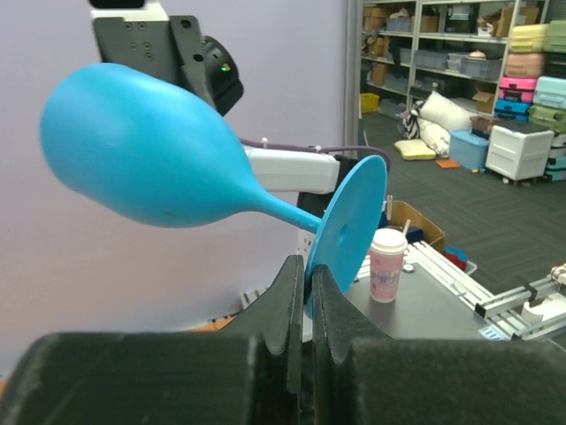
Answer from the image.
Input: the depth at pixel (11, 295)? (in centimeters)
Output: About 79.6cm.
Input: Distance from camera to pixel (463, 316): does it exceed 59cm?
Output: yes
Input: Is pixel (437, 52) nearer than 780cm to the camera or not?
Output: yes
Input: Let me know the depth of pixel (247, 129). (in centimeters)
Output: Roughly 80.2cm from the viewpoint.
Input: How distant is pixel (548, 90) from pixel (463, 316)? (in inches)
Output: Straight line: 135.1in.
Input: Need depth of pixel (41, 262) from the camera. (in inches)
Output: About 30.9in from the camera.
